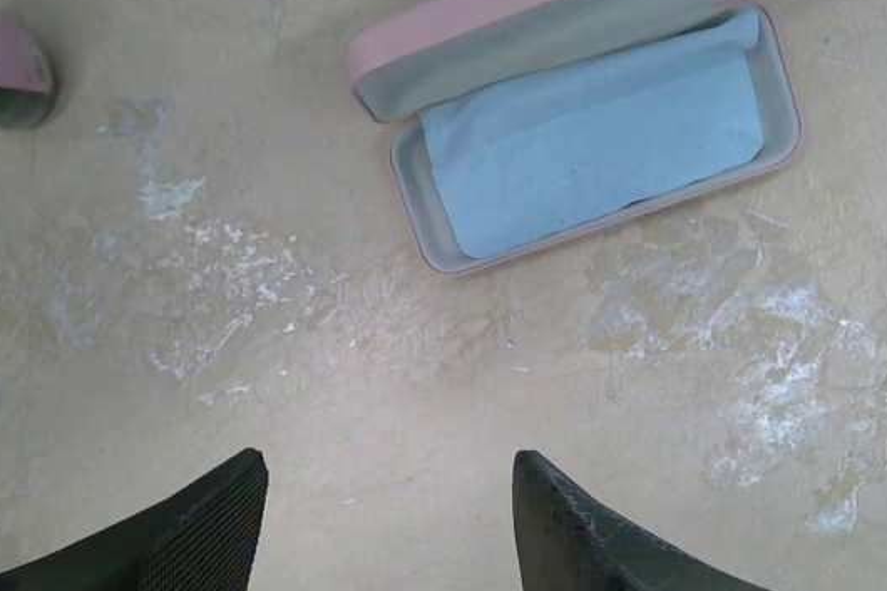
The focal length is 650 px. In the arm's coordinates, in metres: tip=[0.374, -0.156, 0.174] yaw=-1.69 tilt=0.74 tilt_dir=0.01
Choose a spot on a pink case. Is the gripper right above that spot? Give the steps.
Pink case: pixel (571, 5)
Going straight down, the gripper lands at: (441, 378)
Error right in the picture ≈ 0.047 m
Error up in the picture ≈ 0.135 m
Picture right, in the arm's axes = (cos(yaw), sin(yaw)) = (cos(-1.69), sin(-1.69)) = (-0.119, -0.993)
Picture up, in the arm's axes = (-sin(yaw), cos(yaw)) = (0.993, -0.119)
Move = error right × picture right + error up × picture up = 0.047 × (-0.119, -0.993) + 0.135 × (0.993, -0.119) = (0.128, -0.063) m
Goal = tip + move = (0.374, -0.156) + (0.128, -0.063) = (0.502, -0.219) m
Distance to move = √(0.128² + (-0.063)²) = 0.143 m
Lined up (within 0.02 m)? 0.143 ≥ 0.02, so no
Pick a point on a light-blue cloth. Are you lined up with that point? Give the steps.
Light-blue cloth: pixel (544, 153)
Going straight down, the gripper lands at: (441, 378)
Error right in the picture ≈ 0.044 m
Error up in the picture ≈ 0.099 m
Picture right, in the arm's axes = (cos(yaw), sin(yaw)) = (cos(-1.69), sin(-1.69)) = (-0.119, -0.993)
Picture up, in the arm's axes = (-sin(yaw), cos(yaw)) = (0.993, -0.119)
Move = error right × picture right + error up × picture up = 0.044 × (-0.119, -0.993) + 0.099 × (0.993, -0.119) = (0.093, -0.055) m
Goal = tip + move = (0.374, -0.156) + (0.093, -0.055) = (0.467, -0.211) m
Distance to move = √(0.093² + (-0.055)²) = 0.108 m
Lined up (within 0.02 m)? 0.108 ≥ 0.02, so no
